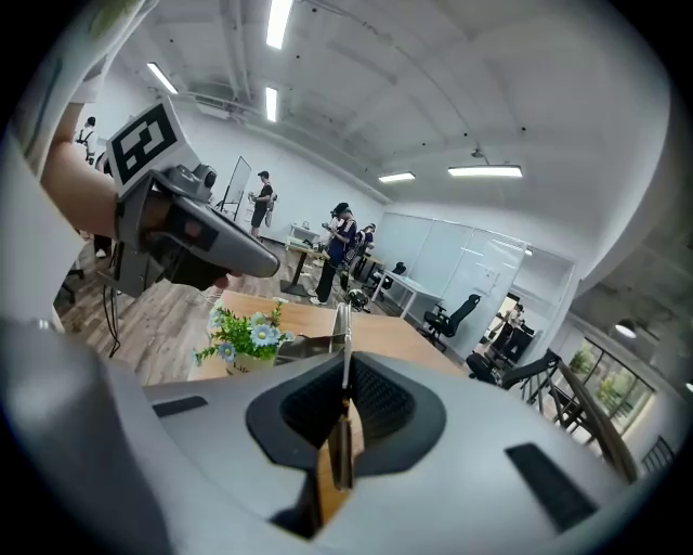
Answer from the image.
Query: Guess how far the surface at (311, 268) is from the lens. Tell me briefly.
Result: The surface at (311, 268) sits about 3.77 m away.
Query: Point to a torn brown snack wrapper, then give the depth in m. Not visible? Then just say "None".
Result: None
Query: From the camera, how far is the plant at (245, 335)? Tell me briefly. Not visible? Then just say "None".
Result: It's roughly 0.27 m from the lens.
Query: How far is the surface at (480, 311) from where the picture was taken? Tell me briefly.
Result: It's roughly 2.38 m from the lens.
